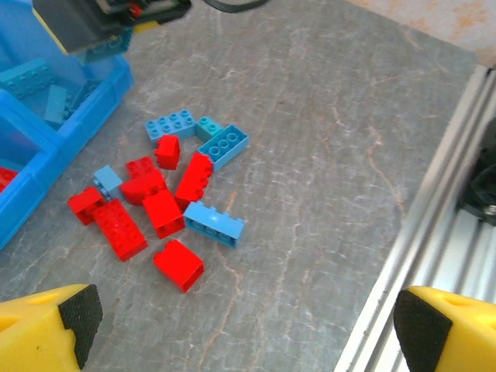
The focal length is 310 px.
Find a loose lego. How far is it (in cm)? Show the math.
Location: (167, 205)
Edges: (155, 193), (174, 232)
Size in pixels = √((174 − 155)² + (232 − 193)²) = 43 px
Actual size ≈ 4.8 cm
Distance from the camera = focal length × actual size / size in pixels = 310 × 4.8 / 43 = 34.6 cm
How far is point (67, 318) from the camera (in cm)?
7.7
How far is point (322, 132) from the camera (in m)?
0.443
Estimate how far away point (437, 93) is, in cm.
50.8
